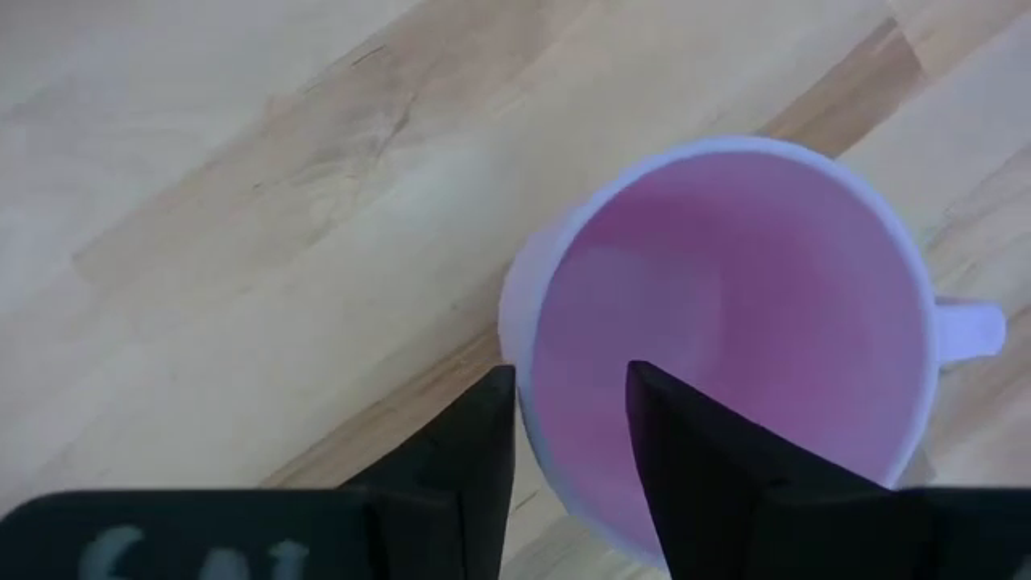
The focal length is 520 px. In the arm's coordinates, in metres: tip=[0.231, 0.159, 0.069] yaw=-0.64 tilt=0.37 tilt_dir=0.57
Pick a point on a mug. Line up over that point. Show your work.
Mug: pixel (732, 271)
Spot straight below the gripper: (520, 347)
Gap right in the picture ≈ 0.062 m
Gap up in the picture ≈ 0.026 m
Picture right, in the arm's axes = (cos(yaw), sin(yaw)) = (cos(-0.64), sin(-0.64)) = (0.802, -0.597)
Picture up, in the arm's axes = (-sin(yaw), cos(yaw)) = (0.597, 0.802)
Move = gap right × picture right + gap up × picture up = 0.062 × (0.802, -0.597) + 0.026 × (0.597, 0.802) = (0.065, -0.016) m
Target = tip + move = (0.231, 0.159) + (0.065, -0.016) = (0.296, 0.143) m
Distance to move = √(0.065² + (-0.016)²) = 0.067 m
Lined up already (within 0.02 m)? 0.067 ≥ 0.02, so no
